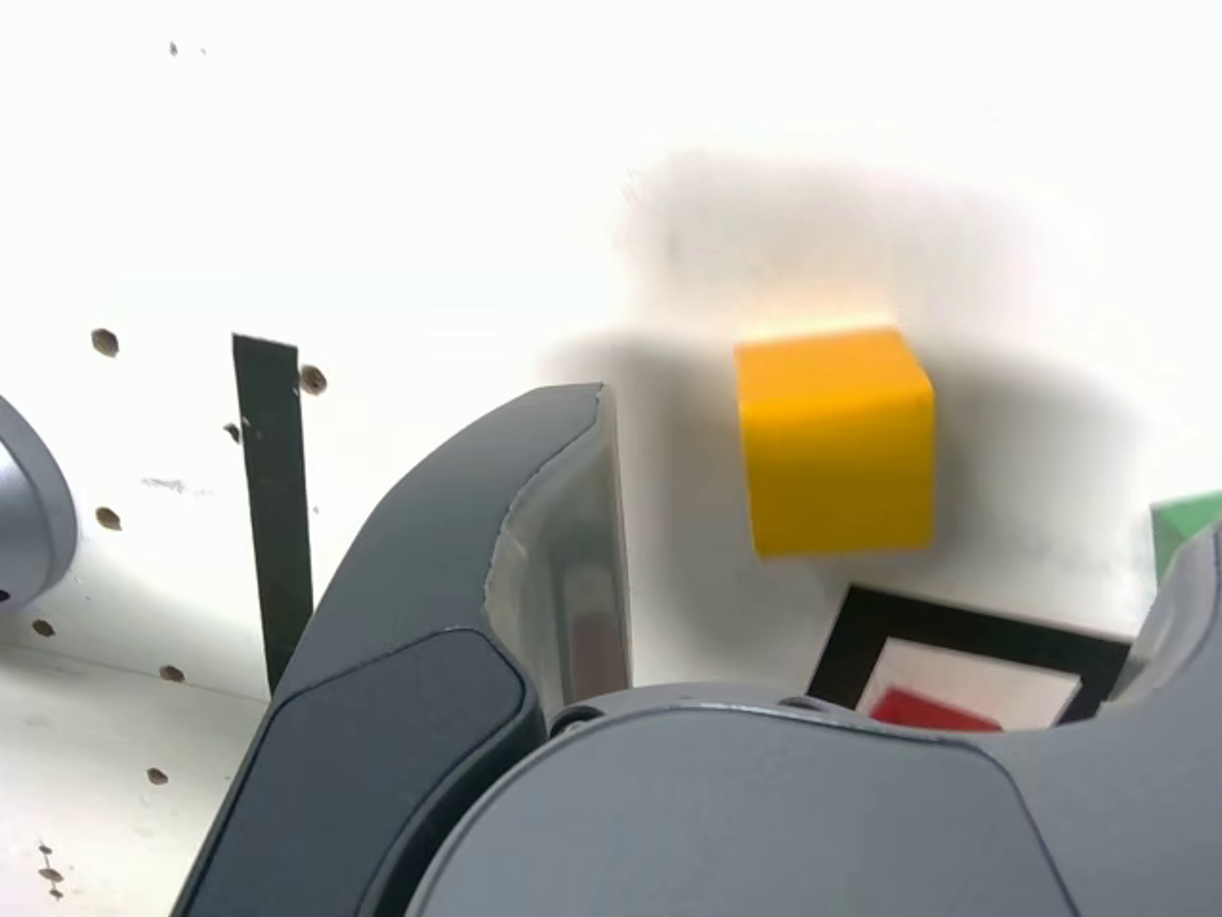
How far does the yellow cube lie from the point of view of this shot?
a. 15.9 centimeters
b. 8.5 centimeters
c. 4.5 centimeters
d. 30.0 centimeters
a
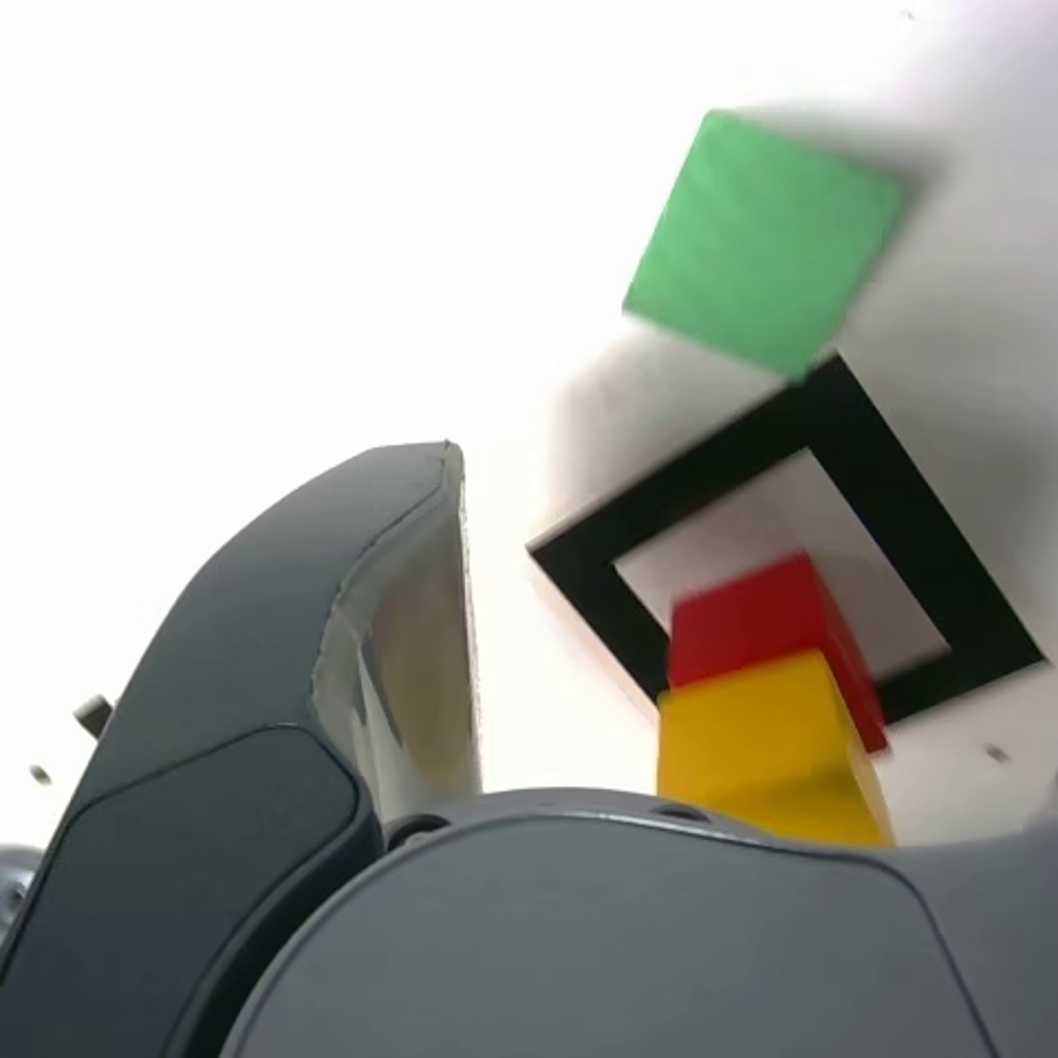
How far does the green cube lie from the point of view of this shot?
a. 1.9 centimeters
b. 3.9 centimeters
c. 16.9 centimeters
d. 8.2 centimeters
c
